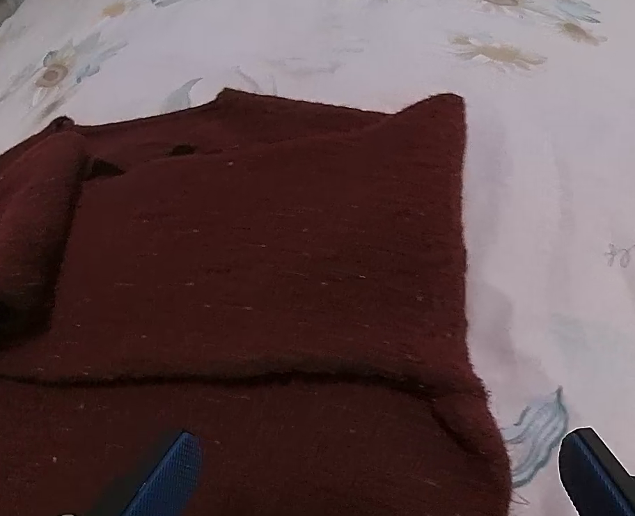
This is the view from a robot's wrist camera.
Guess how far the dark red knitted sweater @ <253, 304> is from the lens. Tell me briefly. Somewhere near 20.7 centimeters.
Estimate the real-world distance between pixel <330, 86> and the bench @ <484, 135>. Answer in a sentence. This photo doesn't show any bench.
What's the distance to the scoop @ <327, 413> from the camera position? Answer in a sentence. I can't see the scoop here.
